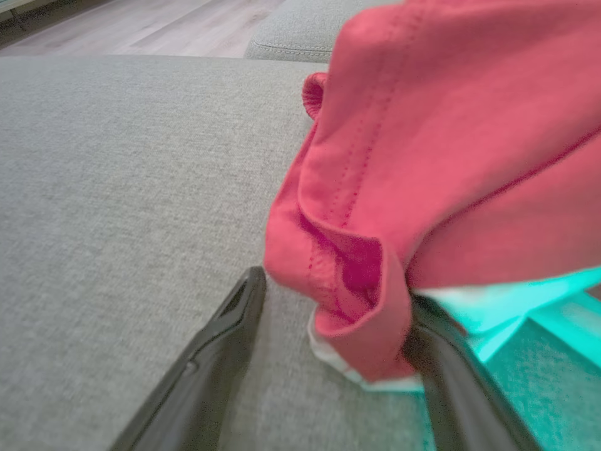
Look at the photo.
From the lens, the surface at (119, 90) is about twenty-three centimetres away.
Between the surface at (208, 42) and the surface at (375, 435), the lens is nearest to the surface at (375, 435).
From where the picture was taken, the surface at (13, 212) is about fourteen centimetres away.
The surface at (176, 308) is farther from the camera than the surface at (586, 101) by four centimetres.
